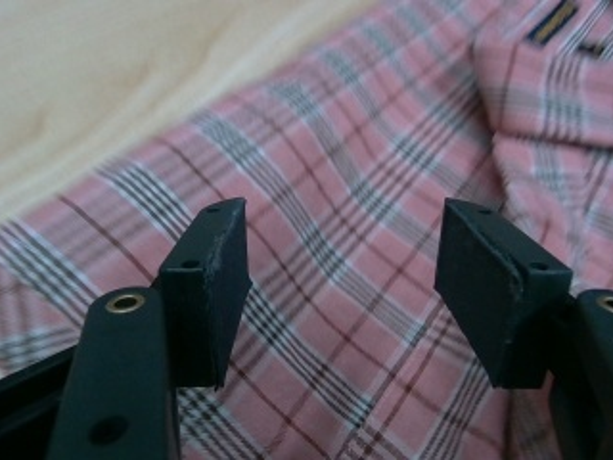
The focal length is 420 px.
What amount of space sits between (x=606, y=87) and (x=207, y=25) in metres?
0.217

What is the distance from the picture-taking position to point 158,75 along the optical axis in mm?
193

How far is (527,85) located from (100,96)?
0.209 meters

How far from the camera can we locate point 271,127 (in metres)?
0.184

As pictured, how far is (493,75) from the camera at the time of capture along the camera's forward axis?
21.5 centimetres

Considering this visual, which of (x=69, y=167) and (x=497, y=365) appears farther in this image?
(x=69, y=167)

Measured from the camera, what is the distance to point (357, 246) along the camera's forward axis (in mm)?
178

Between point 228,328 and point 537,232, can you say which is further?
point 537,232

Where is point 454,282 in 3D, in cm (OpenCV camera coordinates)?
(3.6, 1.3, 10.0)

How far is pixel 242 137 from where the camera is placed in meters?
0.178

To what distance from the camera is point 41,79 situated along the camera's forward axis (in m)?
0.183

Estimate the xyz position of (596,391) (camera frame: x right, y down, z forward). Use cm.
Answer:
(4.3, 2.4, 6.0)

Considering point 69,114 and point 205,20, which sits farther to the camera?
point 205,20

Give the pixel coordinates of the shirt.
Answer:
(336, 173)

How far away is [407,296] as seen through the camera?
0.175 m

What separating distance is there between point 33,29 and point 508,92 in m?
0.237

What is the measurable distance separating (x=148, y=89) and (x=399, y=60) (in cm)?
12.8

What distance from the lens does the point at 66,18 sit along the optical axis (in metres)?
0.208
